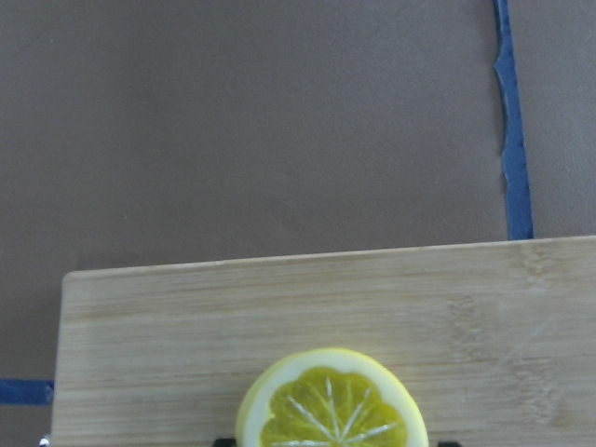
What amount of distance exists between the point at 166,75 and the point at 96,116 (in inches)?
1.55

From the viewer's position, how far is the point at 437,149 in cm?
19.0

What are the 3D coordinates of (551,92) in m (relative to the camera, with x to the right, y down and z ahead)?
(0.112, -0.058, 0.191)

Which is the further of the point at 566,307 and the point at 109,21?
the point at 109,21

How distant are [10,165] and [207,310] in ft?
0.42

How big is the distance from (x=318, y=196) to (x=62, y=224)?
4.66 inches

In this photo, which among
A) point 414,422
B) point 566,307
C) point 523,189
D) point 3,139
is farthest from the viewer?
point 3,139

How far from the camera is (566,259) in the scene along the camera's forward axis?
0.16 meters

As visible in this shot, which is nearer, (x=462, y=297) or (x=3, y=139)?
(x=462, y=297)

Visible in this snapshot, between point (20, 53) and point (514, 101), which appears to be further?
point (20, 53)

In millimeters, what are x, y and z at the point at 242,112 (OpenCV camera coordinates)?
(-27, -52, 203)

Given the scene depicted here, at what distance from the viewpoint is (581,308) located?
0.15 metres

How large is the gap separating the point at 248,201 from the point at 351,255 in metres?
0.06

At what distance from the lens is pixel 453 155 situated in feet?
0.62

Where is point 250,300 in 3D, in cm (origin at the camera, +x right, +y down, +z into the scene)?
(-1.9, 3.0, 16.2)

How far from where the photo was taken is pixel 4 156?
0.687 feet

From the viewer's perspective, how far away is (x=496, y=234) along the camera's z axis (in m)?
0.18

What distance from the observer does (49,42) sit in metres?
0.22

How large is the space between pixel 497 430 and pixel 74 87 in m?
0.24

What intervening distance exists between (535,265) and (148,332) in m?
0.15

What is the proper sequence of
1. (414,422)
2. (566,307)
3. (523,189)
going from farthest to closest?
(523,189)
(566,307)
(414,422)

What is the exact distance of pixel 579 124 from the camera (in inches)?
7.34

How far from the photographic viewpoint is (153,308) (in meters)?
0.17
